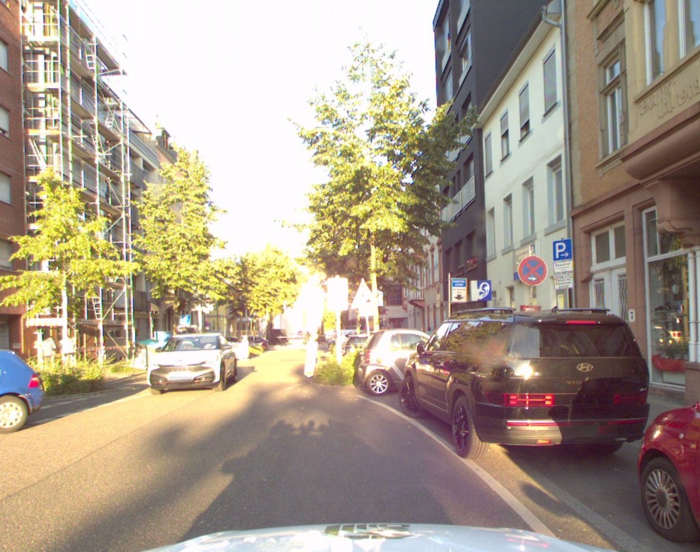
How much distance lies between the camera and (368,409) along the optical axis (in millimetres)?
9676

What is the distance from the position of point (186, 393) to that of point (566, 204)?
11524 millimetres

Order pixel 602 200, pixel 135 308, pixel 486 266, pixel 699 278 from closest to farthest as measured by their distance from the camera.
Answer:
pixel 699 278 → pixel 602 200 → pixel 486 266 → pixel 135 308

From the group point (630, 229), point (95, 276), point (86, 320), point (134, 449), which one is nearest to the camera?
point (134, 449)

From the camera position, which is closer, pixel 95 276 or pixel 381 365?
pixel 381 365

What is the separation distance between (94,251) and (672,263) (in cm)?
1611

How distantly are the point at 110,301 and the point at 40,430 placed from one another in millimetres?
23490

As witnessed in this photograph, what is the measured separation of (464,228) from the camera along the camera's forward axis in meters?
25.6

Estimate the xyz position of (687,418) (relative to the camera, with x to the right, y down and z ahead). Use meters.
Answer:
(2.32, 0.97, 3.46)

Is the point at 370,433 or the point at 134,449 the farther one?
the point at 370,433

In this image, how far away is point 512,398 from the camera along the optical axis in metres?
5.25

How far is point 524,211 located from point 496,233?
10.3ft

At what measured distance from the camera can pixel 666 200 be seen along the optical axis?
8.92 metres

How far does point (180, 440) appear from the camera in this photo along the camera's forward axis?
7194mm

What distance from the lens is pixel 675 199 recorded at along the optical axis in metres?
8.88

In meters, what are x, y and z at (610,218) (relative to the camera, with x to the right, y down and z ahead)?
(6.17, -1.30, 12.39)

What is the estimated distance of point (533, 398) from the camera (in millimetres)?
5167

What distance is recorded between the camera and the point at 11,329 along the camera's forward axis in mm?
22642

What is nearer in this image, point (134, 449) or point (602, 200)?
point (134, 449)

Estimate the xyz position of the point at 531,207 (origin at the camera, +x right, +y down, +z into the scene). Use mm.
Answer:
(6305, -2278, 18259)

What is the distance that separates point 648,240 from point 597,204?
201 cm

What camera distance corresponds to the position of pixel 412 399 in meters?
8.86

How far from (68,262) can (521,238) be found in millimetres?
15009
